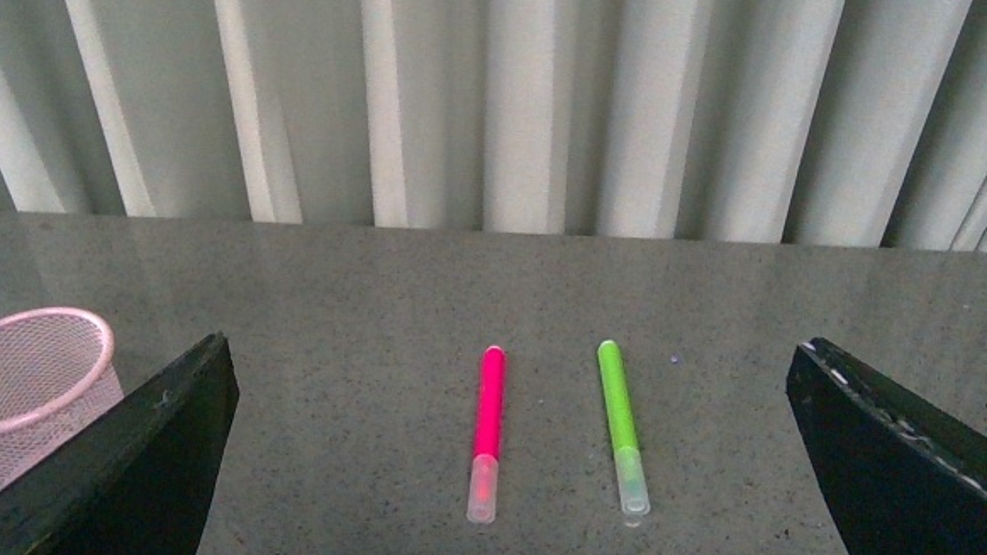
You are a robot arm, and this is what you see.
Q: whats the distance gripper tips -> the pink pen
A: Approximately 35.8 cm.
